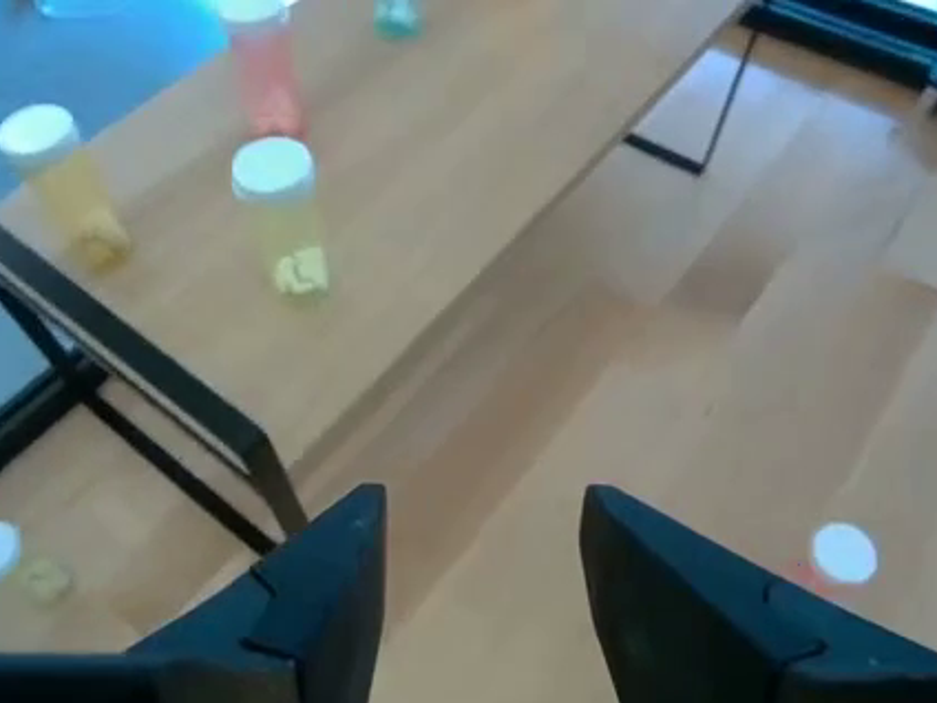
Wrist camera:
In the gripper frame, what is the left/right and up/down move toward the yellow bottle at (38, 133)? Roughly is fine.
Left by 143 mm, then up by 60 mm
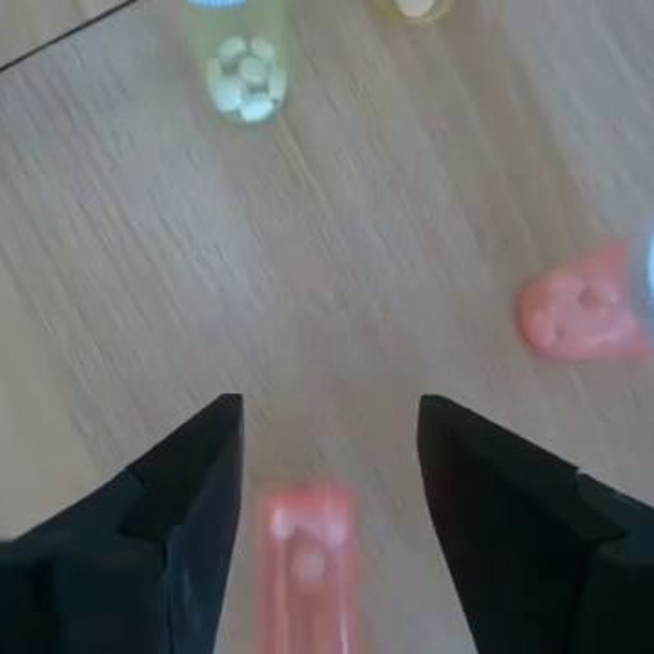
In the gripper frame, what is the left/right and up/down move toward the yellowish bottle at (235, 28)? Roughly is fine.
Left by 20 mm, then up by 75 mm
